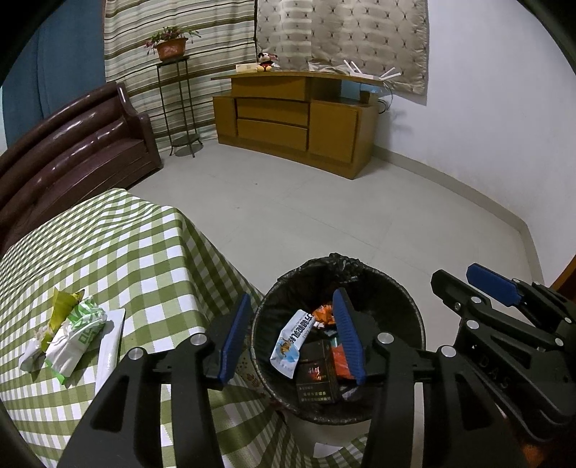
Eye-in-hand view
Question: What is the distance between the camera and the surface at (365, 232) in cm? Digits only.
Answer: 101.4

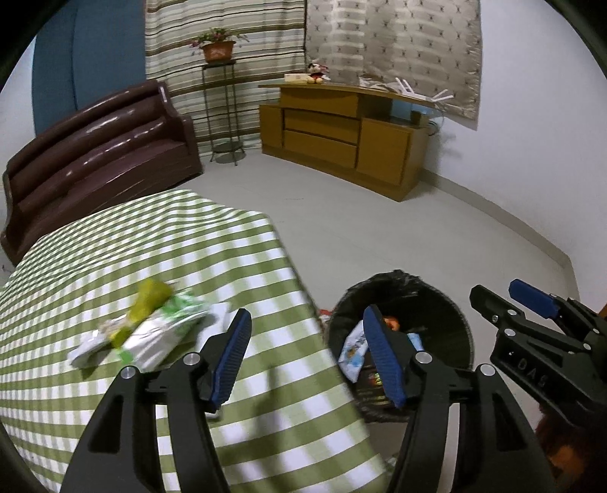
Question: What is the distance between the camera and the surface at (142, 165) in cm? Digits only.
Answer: 125.9

